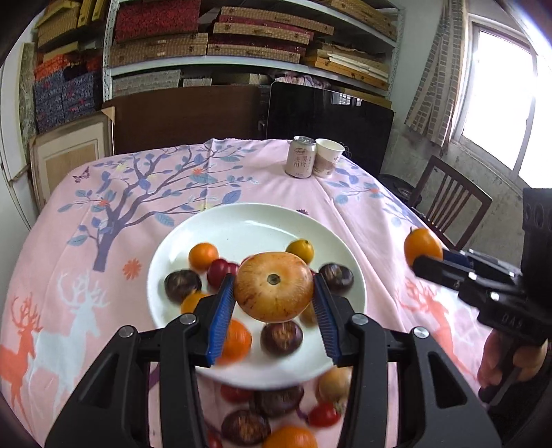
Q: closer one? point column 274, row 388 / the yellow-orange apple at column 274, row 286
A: yellow-orange apple at column 274, row 286
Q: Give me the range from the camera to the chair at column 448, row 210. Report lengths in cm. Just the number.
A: 68.8
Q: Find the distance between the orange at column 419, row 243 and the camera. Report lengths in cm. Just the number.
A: 13.7
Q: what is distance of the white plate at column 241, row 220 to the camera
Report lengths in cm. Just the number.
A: 31.9
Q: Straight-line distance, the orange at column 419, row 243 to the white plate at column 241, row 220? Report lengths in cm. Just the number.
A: 24.4
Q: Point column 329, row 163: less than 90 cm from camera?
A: Yes
